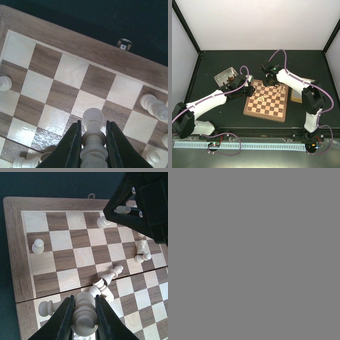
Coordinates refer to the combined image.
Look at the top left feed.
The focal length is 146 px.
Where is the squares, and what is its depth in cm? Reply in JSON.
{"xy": [68, 71], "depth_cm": 15.7}
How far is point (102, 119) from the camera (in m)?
0.119
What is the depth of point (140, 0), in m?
0.165
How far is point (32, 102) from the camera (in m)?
0.164
